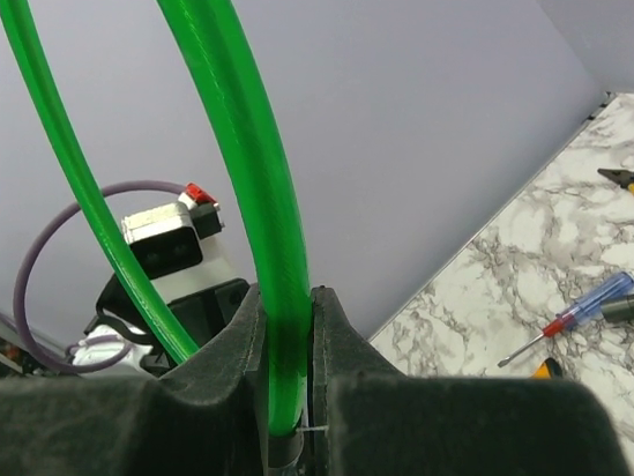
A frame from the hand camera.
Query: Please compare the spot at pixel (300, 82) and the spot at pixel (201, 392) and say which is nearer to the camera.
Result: the spot at pixel (201, 392)
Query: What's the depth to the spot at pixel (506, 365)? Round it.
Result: 61 cm
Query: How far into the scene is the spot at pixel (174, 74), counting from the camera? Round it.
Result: 71 cm
